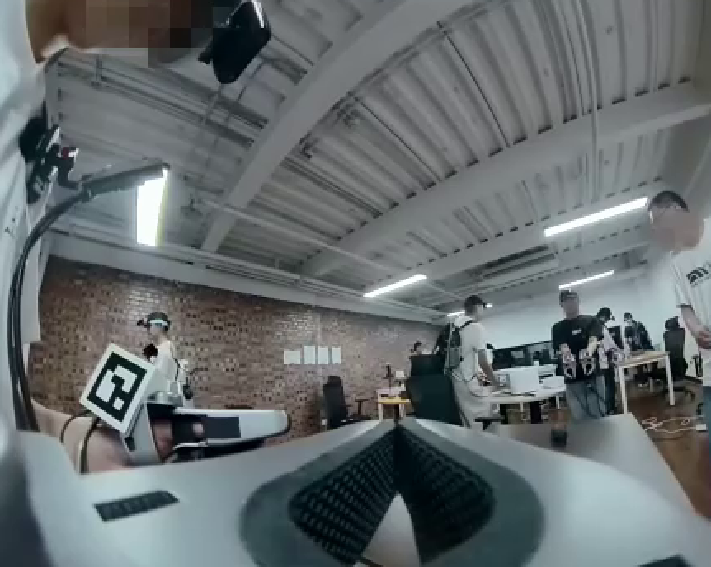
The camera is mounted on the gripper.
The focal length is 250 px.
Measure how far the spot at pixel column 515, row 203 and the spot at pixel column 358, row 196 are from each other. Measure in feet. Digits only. 6.6
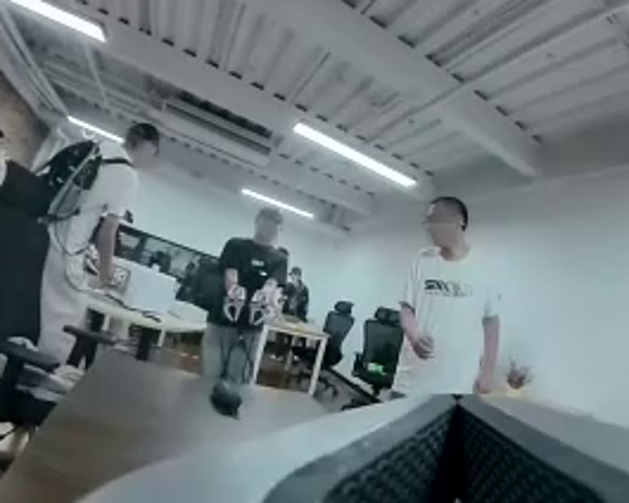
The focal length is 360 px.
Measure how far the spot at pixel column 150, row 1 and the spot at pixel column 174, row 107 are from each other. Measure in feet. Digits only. 5.1
